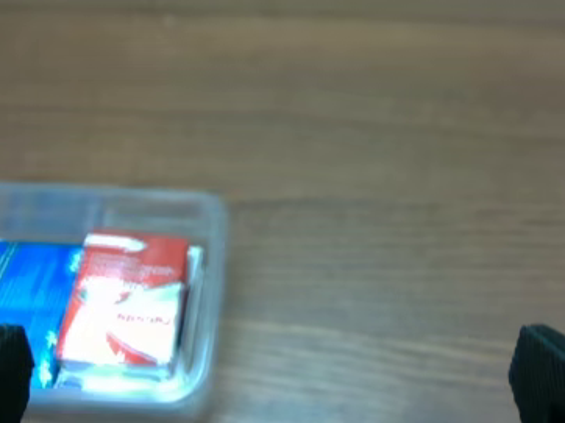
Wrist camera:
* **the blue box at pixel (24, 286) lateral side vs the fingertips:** Left
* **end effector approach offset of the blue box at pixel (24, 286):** 22.8 centimetres
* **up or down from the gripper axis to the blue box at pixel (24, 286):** Down
